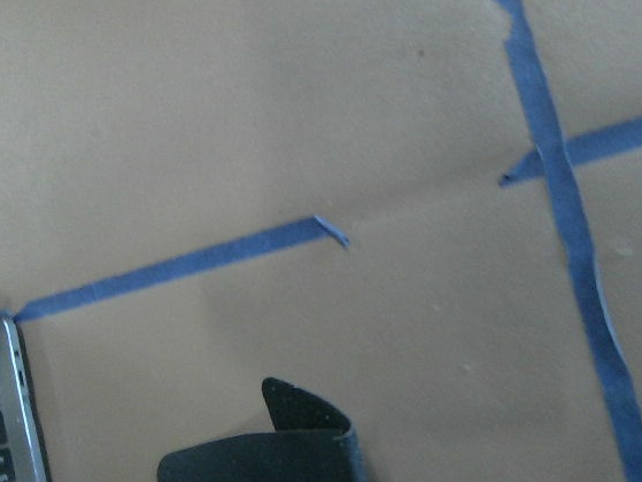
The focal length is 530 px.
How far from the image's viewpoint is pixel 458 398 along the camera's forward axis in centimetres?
19.4

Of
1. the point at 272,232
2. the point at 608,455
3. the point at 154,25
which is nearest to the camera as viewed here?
the point at 608,455

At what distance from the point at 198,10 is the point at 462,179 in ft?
0.47

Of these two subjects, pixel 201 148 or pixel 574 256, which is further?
pixel 201 148

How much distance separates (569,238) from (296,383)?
0.381ft

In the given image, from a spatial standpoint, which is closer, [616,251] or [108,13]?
[616,251]

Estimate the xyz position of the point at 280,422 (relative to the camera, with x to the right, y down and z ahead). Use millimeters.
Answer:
(-16, 72, 209)

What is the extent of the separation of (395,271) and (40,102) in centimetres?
20.6

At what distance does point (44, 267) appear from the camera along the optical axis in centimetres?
27.0

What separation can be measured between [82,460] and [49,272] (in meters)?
0.09

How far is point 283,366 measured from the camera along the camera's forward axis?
0.22 m

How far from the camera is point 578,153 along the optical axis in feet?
0.60

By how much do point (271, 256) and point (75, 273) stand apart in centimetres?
10.9

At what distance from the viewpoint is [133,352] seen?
24.5 cm

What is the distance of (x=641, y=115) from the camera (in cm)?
17.8

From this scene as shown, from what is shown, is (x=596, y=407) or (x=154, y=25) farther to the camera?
(x=154, y=25)

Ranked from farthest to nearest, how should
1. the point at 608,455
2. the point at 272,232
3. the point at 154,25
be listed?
the point at 154,25, the point at 272,232, the point at 608,455

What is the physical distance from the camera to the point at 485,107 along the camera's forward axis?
0.20 m

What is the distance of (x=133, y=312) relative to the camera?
24.7cm

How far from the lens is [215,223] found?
23.3 cm

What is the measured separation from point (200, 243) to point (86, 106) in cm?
9.8

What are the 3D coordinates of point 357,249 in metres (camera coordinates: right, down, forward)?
(0.014, 0.003, 0.210)

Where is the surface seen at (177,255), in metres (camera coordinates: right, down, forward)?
(-0.065, 0.007, 0.239)
